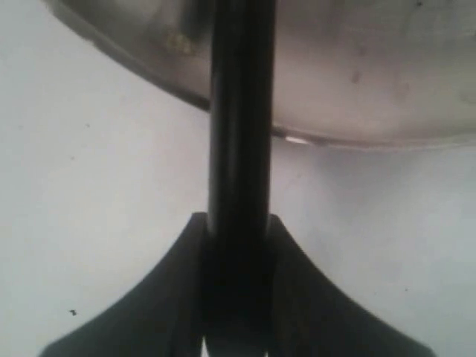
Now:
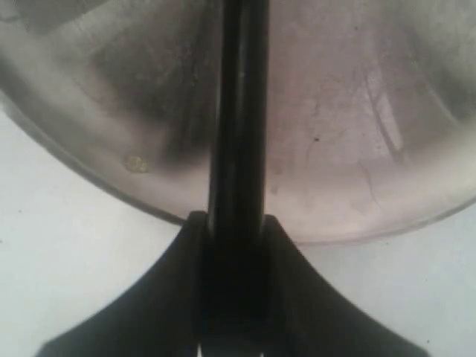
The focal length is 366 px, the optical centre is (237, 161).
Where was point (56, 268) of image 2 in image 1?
[111, 177]
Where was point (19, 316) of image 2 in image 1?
[79, 226]
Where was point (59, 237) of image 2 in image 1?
[109, 144]
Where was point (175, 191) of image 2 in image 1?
hidden
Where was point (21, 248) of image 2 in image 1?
[70, 156]
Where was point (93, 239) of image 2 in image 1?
[146, 147]
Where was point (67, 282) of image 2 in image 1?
[124, 192]
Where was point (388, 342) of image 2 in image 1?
on the gripper
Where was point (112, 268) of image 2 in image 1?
[170, 178]
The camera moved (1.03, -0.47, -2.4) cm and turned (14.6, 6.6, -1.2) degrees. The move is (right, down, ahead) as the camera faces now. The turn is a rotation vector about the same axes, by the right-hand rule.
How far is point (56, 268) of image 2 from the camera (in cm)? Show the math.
Match in image 1: (111, 177)
Lens distortion: small
Corrected for the turn = (111, 177) rotated by (-14.6, -6.6, 1.2) degrees = (53, 274)
Disparity in y = 274 - 268 = 6 px, too small to triangulate
Depth by eye ≈ 14.1 cm
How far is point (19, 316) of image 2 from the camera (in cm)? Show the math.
Match in image 1: (79, 226)
Lens distortion: small
Corrected for the turn = (79, 226) rotated by (-14.6, -6.6, 1.2) degrees = (7, 333)
Disparity in y = 333 - 316 = 17 px
Pixels from centre = 333 - 161 = 172 px
Depth = (focal length · move down - pixels from centre · move ahead) / disparity = (366 · (-0.47) - 172 · (-2.4)) / 17 = (-172.02 - (-412.8)) / 17 = 240.78 / 17 = 14.2 cm
